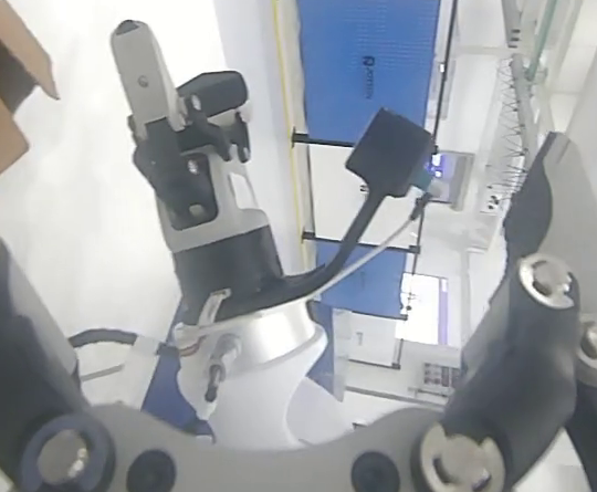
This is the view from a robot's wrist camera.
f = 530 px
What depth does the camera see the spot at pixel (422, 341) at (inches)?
291.1 in
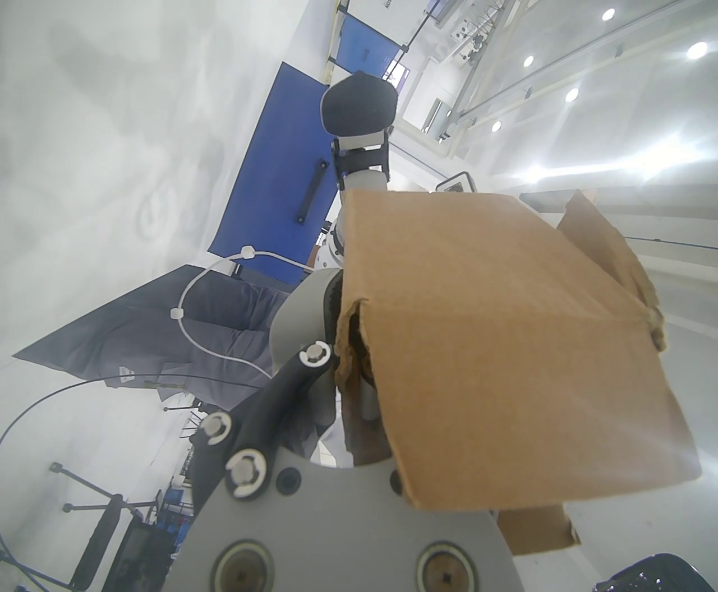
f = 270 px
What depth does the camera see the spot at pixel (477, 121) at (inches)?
255.5 in
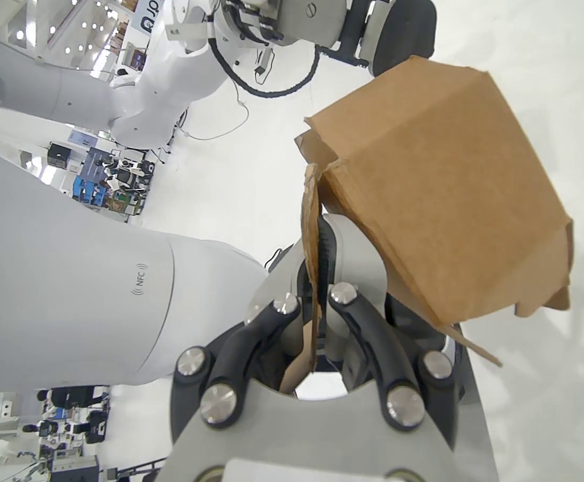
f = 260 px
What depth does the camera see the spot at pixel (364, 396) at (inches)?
2.4 in
